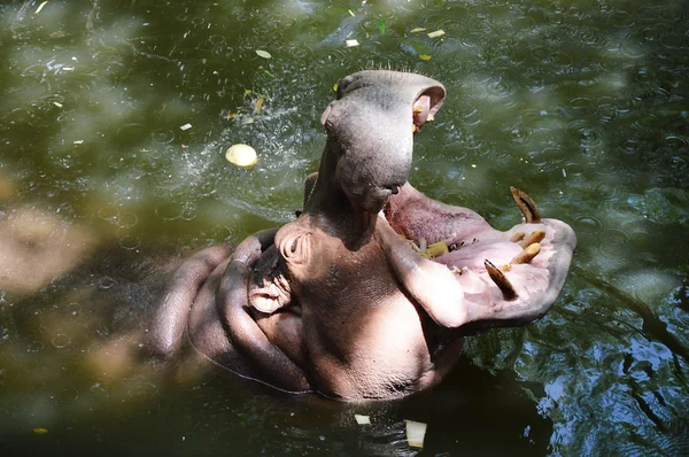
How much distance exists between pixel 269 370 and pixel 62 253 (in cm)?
143

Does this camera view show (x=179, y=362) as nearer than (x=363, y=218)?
No

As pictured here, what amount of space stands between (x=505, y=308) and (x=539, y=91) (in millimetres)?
3569

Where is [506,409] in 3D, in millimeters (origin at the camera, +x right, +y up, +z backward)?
(845, -941, -4379)

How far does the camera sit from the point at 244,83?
22.1 feet

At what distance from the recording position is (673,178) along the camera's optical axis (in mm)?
5781

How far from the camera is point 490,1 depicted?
741cm

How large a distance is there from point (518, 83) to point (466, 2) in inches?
49.3

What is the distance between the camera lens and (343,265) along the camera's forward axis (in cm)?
352

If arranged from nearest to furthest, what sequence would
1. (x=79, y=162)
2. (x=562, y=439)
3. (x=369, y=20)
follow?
(x=562, y=439) < (x=79, y=162) < (x=369, y=20)

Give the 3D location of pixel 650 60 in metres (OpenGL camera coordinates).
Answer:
(2.44, 1.34, -6.72)

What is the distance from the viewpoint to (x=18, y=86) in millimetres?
6715

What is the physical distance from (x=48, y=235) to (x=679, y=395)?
356 centimetres

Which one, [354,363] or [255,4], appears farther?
[255,4]

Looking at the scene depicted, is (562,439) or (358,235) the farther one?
(562,439)

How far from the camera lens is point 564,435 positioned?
14.0 feet

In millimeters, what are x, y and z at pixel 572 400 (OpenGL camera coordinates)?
(1197, -902, -4422)

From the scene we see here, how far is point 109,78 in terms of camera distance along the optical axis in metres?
6.80

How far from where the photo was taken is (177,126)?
631 cm

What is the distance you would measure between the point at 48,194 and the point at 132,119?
1.16 meters

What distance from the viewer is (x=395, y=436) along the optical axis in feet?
14.0

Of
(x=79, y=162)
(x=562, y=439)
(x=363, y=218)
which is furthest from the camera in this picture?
(x=79, y=162)

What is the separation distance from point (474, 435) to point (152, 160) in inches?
121
